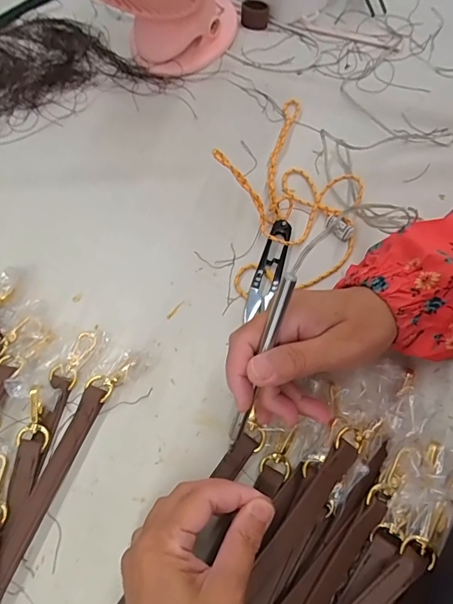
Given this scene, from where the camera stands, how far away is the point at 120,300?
361 mm

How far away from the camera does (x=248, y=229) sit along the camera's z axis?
38.1 centimetres

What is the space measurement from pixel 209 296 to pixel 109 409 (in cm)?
12.2

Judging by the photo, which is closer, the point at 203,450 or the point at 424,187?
the point at 203,450

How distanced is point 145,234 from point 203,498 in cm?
23.4

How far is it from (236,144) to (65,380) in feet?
0.893

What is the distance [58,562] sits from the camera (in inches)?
10.79

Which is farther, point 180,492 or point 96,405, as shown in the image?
point 96,405

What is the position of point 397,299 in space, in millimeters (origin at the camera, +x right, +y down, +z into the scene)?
(113, -1, 279)

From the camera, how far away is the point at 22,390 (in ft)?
1.017

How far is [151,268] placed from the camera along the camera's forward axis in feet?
1.217

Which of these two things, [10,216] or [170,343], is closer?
[170,343]

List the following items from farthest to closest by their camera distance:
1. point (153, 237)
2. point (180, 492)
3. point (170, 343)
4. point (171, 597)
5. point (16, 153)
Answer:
point (16, 153)
point (153, 237)
point (170, 343)
point (180, 492)
point (171, 597)

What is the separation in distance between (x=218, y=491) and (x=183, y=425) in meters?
0.075

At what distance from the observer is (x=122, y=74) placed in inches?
18.02

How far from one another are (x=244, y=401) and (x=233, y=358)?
28 mm

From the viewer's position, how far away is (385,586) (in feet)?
0.805

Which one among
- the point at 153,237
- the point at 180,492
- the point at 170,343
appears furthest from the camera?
the point at 153,237

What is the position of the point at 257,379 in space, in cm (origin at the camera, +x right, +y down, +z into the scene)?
(1.8, 4.6, 24.5)

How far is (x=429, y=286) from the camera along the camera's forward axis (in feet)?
0.913

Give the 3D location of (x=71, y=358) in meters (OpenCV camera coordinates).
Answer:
(-0.120, 0.045, 0.324)

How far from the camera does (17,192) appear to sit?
0.408m

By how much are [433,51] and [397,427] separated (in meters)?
0.406
